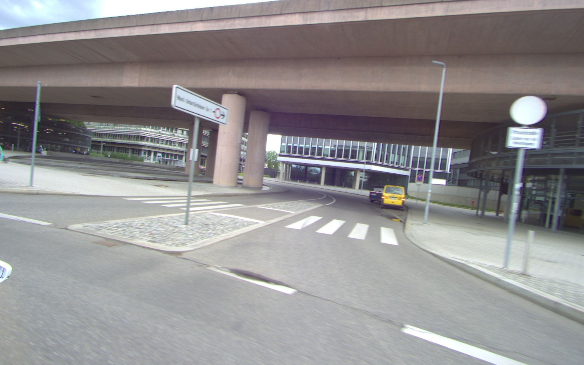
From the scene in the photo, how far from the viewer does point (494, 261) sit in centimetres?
769

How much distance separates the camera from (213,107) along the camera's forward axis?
8.18m

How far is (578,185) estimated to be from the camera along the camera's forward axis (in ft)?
74.9

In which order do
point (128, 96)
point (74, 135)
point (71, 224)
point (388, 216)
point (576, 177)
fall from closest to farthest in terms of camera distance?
point (71, 224) → point (388, 216) → point (576, 177) → point (128, 96) → point (74, 135)

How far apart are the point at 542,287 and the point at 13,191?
14.7m

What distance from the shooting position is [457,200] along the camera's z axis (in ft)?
153

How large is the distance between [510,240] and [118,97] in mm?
37359

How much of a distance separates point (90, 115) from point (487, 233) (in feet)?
201

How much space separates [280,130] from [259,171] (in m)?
14.1

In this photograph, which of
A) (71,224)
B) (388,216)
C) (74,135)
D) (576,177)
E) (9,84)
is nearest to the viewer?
(71,224)

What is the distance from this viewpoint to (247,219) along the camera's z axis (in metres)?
9.99

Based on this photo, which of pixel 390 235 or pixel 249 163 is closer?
pixel 390 235

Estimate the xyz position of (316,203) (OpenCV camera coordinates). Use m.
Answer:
(1.57, 0.81, 20.41)

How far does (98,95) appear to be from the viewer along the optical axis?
33455 millimetres

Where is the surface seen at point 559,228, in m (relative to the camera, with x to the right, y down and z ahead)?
(19.08, 2.58, 21.48)

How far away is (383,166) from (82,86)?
54499mm

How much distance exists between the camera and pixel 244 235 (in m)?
7.65

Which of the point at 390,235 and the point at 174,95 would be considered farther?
the point at 390,235

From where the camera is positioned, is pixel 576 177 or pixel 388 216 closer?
pixel 388 216

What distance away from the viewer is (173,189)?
17.3 m

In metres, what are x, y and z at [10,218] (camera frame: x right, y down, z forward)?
(-6.22, 0.58, 6.60)

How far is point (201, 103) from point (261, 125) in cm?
2170

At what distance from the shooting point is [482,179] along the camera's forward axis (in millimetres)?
30457
